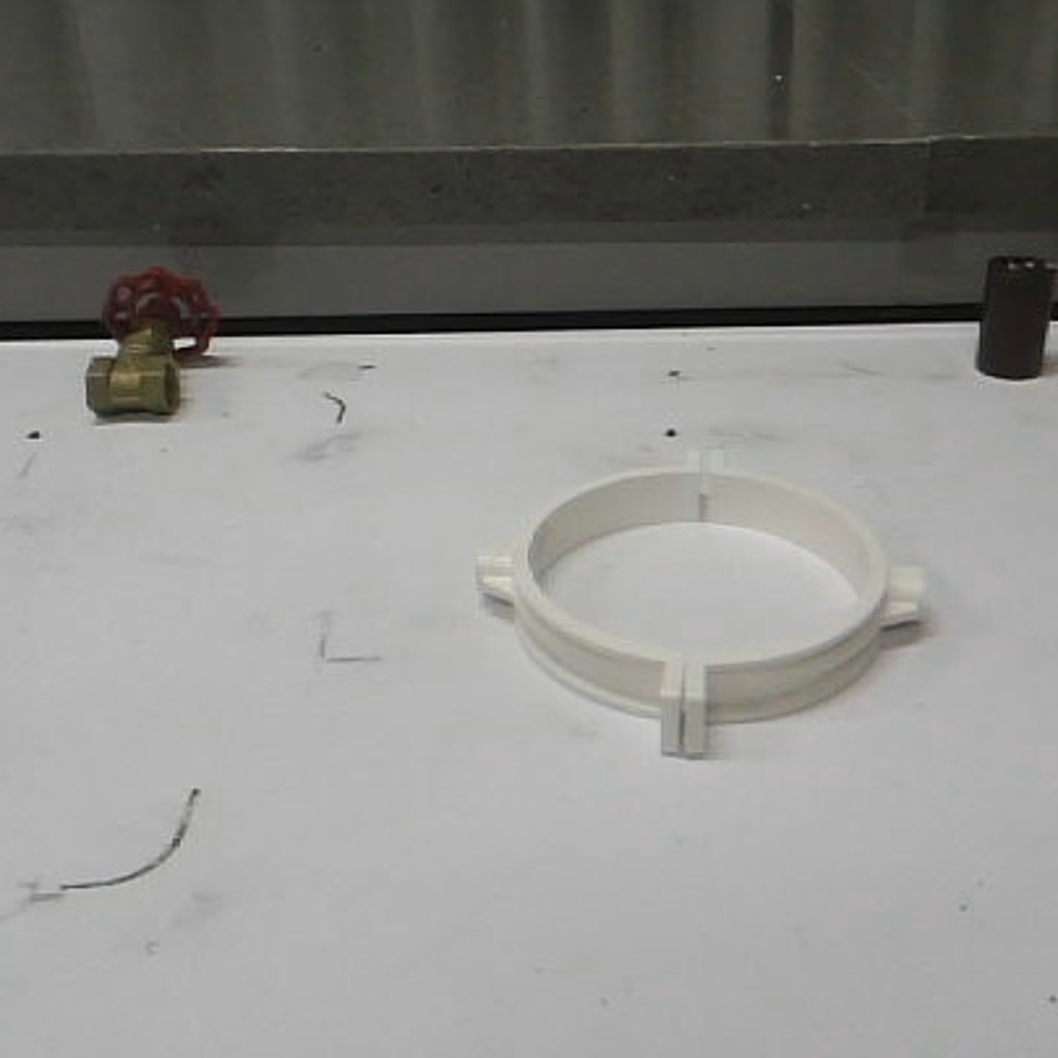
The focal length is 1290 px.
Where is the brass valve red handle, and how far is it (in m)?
(165, 314), 0.599 m
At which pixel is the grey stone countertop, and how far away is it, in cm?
(756, 108), 125.1 cm
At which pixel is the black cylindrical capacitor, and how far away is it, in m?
(1017, 293), 0.574 m
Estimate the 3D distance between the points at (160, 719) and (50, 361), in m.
0.312
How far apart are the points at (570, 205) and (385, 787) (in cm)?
35.0
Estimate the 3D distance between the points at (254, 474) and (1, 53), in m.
0.928
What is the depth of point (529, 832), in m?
0.334
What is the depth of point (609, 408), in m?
0.577
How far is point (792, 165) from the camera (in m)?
0.617
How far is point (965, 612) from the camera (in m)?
0.423
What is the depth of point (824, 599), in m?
0.431
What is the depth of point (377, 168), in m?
0.620
